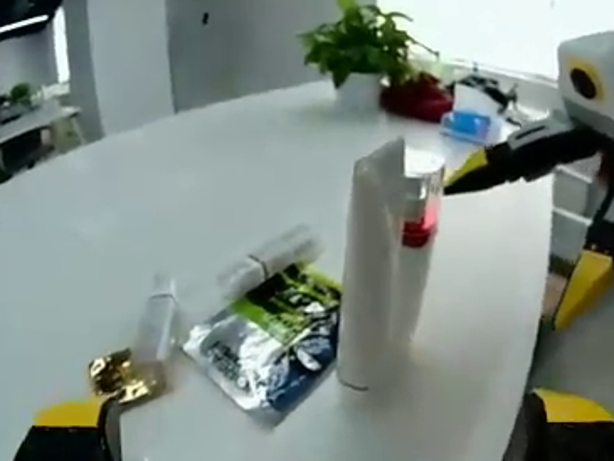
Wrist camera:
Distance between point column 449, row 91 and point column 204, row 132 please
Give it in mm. 771
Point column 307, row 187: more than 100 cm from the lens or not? No.
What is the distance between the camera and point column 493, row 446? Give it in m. 0.193
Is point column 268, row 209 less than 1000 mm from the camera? Yes.
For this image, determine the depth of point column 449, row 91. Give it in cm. 103.3
